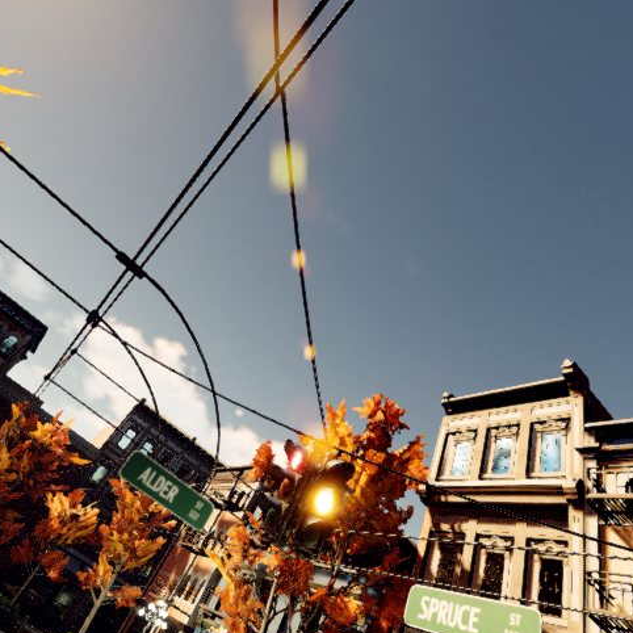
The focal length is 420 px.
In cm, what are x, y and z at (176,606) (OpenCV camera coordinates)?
(-739, 1527, 2207)

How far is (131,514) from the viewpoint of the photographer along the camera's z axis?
20.8 m

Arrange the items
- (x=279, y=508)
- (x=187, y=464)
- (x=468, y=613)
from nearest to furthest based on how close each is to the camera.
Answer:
(x=279, y=508) → (x=468, y=613) → (x=187, y=464)

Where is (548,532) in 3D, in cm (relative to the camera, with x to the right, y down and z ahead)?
(642, 601, 1192)

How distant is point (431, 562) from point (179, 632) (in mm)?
13889

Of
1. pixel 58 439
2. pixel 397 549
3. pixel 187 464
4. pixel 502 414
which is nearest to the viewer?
pixel 397 549

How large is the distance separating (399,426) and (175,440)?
24497mm

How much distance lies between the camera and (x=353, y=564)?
1559 centimetres

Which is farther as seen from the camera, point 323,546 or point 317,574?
point 317,574

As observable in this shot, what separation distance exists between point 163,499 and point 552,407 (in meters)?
12.8

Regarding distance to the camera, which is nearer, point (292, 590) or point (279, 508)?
point (279, 508)

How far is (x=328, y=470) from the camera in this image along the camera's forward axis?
13.6ft

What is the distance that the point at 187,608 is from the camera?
21226 millimetres

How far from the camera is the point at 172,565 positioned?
25.5 metres

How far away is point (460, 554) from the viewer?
44.1 feet

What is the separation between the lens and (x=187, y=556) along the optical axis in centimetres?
2500

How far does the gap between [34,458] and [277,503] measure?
70.5 feet

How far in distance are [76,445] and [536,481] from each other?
26946 mm

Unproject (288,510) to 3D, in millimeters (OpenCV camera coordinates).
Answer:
(-265, 1792, 3890)

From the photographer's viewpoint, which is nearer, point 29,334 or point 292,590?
point 292,590

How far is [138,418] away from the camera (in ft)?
103

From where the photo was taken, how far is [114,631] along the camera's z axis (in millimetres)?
26682

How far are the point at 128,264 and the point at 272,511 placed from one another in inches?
101
